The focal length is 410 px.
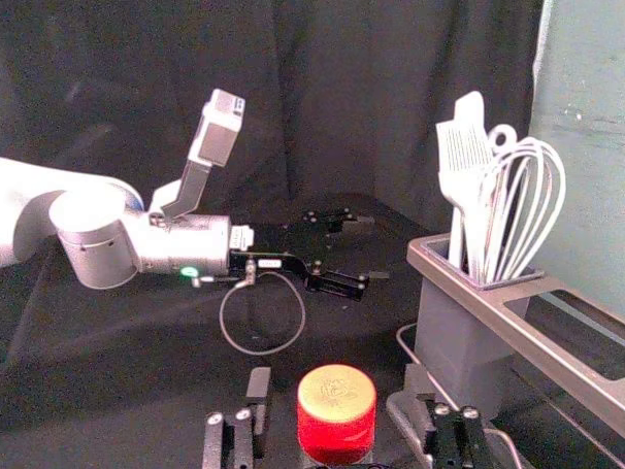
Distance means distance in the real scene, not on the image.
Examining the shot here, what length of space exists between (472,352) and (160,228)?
0.881ft

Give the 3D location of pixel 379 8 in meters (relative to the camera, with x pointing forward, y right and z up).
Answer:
(0.725, 0.120, 0.408)

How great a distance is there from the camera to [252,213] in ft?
2.623

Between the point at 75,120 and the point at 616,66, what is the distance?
0.899 metres

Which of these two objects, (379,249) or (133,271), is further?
(379,249)

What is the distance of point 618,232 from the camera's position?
693 millimetres

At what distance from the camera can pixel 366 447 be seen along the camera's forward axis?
0.147 metres

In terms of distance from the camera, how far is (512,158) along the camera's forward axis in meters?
0.224

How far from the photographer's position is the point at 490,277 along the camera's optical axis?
24.6 cm

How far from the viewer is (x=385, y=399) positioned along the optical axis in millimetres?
367

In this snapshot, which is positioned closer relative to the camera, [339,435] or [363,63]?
[339,435]

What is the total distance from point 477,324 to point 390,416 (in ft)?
0.487

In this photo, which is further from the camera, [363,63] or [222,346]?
[363,63]

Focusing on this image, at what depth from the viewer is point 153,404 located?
0.364m

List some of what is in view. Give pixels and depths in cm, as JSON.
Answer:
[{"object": "red cap", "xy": [337, 414], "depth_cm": 14.0}]

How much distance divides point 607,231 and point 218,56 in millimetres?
746

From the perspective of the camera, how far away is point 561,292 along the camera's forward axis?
0.234 meters

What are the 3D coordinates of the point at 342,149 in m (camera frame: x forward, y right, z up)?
(0.840, 0.063, 0.175)
